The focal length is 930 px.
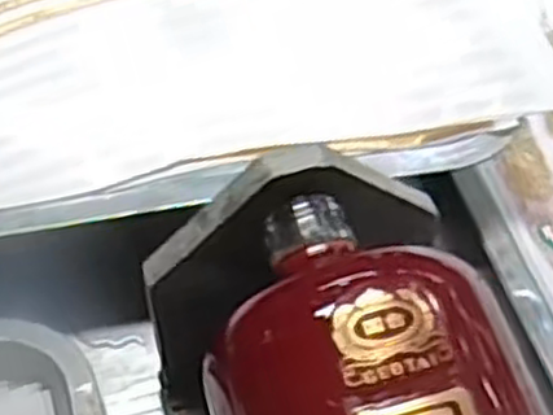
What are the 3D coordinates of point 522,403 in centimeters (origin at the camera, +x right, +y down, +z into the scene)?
(6.3, 5.0, 24.1)

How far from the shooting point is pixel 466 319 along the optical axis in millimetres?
247

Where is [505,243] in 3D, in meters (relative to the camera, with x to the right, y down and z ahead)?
(0.095, 0.015, 0.392)

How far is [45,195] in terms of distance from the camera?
348 millimetres

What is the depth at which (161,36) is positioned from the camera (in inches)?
16.39

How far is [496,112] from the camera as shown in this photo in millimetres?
366

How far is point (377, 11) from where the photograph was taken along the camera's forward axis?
1.343ft

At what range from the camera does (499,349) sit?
9.68 inches

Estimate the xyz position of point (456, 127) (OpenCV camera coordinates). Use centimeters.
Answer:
(7.0, -3.1, 36.8)

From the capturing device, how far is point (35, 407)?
0.351 metres

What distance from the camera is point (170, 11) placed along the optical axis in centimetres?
42.7

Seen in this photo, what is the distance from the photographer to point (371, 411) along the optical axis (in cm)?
21.4
